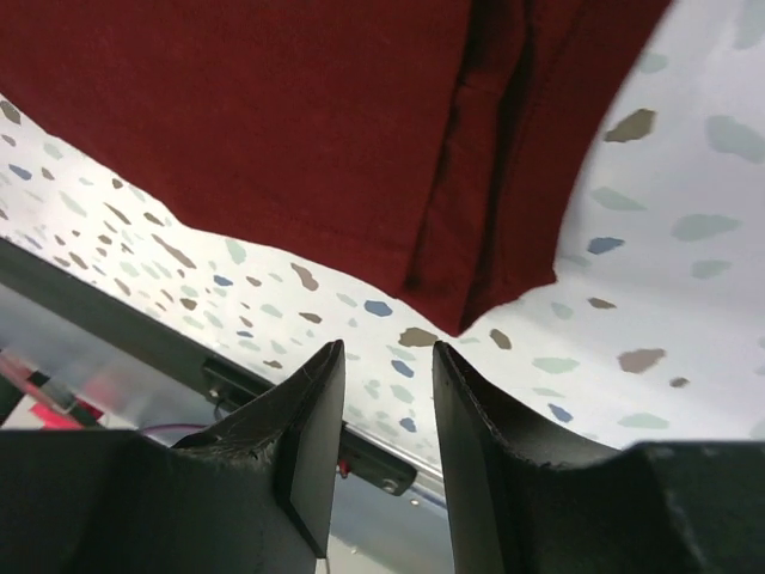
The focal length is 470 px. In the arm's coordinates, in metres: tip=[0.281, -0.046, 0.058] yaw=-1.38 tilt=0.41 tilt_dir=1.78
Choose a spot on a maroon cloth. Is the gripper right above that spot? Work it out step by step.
Maroon cloth: pixel (399, 144)
Going straight down, the gripper lands at: (436, 257)
Offset right in the picture ≈ -0.014 m
Offset up in the picture ≈ 0.045 m
Picture right, in the arm's axes = (cos(yaw), sin(yaw)) = (cos(-1.38), sin(-1.38)) = (0.190, -0.982)
Picture up, in the arm's axes = (-sin(yaw), cos(yaw)) = (0.982, 0.190)
Move = offset right · picture right + offset up · picture up = -0.014 · (0.190, -0.982) + 0.045 · (0.982, 0.190) = (0.042, 0.022) m
Goal = tip + move = (0.281, -0.046) + (0.042, 0.022) = (0.323, -0.024) m
Length of the move = √(0.042² + 0.022²) = 0.047 m
Lined up (within 0.02 m)? 0.047 ≥ 0.02, so no
